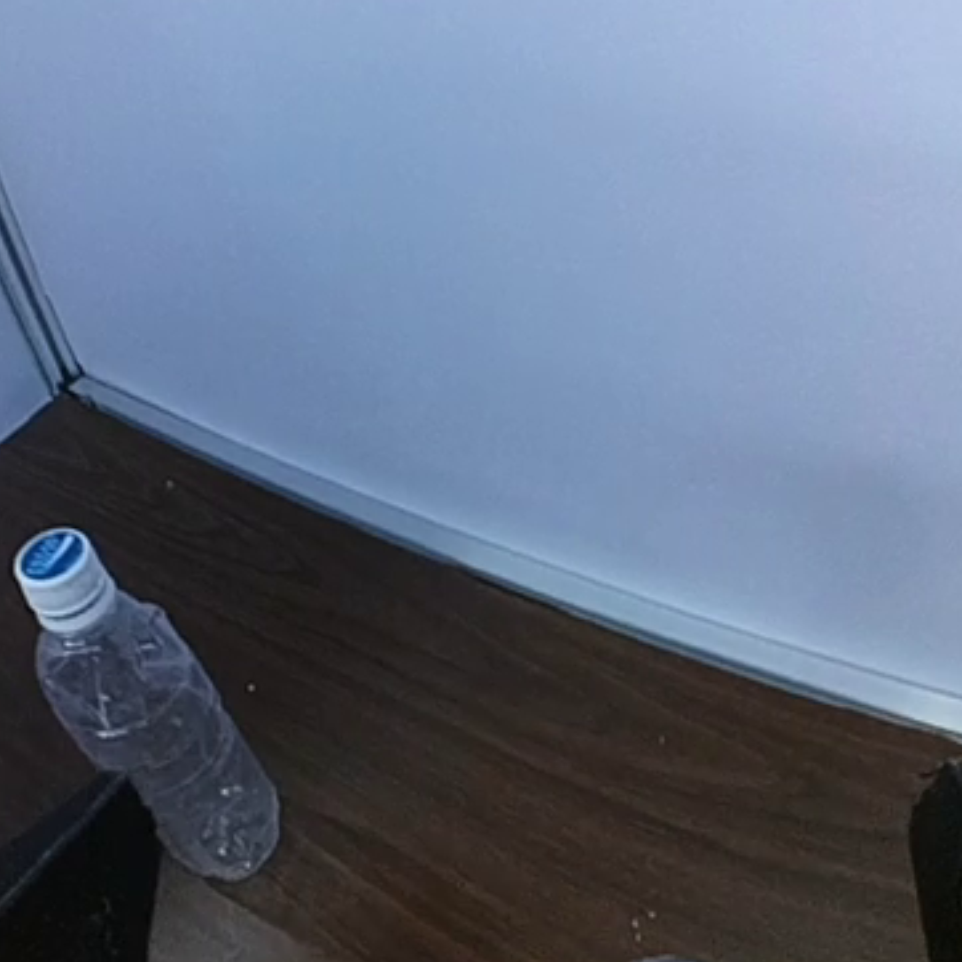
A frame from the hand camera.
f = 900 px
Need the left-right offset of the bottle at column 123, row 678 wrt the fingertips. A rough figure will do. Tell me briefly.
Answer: I'd say 0.15 meters left.
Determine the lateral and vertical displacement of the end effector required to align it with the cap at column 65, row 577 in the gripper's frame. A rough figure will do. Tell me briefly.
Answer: Shift 0.16 meters left and 0.09 meters down.
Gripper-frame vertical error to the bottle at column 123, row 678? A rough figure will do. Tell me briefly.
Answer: The gripper should go 0.14 meters down.
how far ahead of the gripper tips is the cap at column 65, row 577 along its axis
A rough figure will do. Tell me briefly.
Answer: Approximately 0.15 meters.
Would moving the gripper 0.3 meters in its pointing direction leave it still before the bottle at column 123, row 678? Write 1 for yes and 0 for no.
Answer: 0
